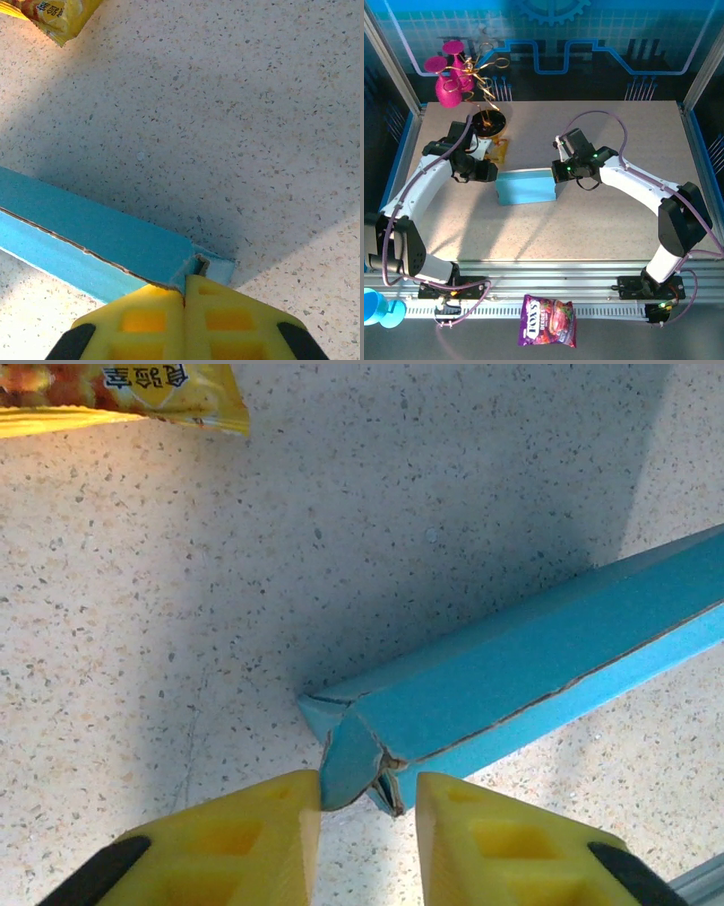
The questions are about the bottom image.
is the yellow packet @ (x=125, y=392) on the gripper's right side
No
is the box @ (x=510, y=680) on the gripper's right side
Yes
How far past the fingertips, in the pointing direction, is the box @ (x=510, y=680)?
30 mm
